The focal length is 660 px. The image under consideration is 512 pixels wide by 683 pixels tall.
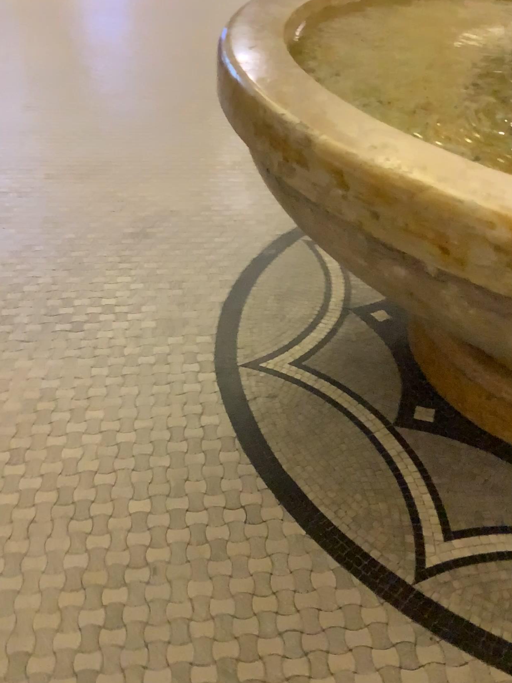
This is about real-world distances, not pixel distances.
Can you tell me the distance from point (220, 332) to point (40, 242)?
2.56 ft

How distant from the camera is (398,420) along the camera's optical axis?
63.6 inches

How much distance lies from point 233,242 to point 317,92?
1.18 m

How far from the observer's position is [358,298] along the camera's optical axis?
2.02 meters

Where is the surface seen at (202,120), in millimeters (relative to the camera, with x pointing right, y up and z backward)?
(-256, 1048, -3127)

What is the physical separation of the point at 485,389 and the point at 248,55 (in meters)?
0.93

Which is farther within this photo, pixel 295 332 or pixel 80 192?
pixel 80 192

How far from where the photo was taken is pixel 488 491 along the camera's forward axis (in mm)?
1458

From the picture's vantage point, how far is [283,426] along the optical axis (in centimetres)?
158

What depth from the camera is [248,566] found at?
129cm

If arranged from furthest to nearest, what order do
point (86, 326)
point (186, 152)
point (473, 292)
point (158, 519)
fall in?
1. point (186, 152)
2. point (86, 326)
3. point (158, 519)
4. point (473, 292)

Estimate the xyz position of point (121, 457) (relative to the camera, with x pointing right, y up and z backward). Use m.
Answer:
(-0.30, -0.26, -1.48)

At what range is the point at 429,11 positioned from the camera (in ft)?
6.36

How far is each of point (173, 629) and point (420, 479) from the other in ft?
2.05

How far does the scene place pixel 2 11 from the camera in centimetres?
443

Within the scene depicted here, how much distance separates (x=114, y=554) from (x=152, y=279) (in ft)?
3.20

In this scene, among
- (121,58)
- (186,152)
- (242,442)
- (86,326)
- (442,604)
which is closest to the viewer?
(442,604)

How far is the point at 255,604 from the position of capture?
1227 mm

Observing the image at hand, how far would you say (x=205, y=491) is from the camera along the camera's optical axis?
4.68ft

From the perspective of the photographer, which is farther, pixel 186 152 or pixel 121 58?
pixel 121 58

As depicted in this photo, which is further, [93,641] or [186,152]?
[186,152]

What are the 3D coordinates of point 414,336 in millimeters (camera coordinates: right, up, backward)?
(436, 15, -1817)

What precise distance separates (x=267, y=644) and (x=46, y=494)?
56cm
